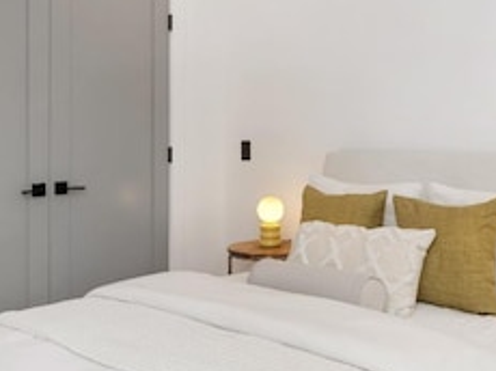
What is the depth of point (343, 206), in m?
2.996
